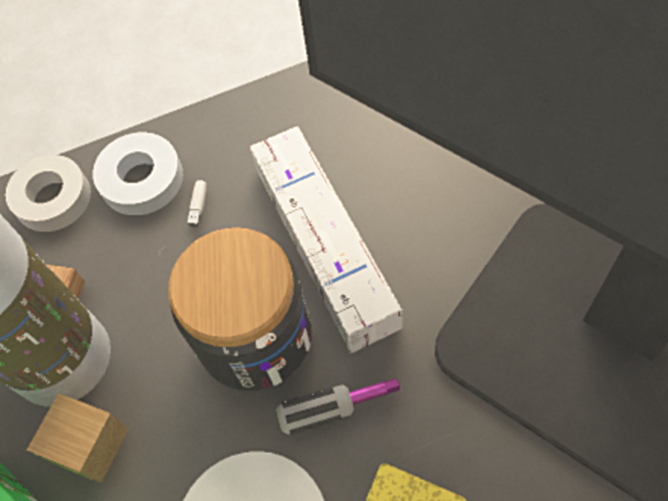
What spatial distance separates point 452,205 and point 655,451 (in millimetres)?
239

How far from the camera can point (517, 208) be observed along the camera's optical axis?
0.629 metres

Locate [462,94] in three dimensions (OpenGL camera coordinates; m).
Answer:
(0.072, 0.087, -0.429)

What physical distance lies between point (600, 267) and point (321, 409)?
0.782 ft

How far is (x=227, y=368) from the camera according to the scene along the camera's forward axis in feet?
1.728

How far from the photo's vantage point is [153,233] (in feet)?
2.111

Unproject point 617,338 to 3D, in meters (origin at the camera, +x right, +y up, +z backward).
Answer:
(0.205, -0.064, -0.558)

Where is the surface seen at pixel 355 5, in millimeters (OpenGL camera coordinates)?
(12, 136, -427)

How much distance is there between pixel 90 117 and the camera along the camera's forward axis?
4.814 feet

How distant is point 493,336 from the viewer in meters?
0.570

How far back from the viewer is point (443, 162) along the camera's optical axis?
0.654m

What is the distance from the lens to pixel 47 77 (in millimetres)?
1519

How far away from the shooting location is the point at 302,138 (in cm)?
62.9

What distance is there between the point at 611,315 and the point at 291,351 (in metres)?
0.225

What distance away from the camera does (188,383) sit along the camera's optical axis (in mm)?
583
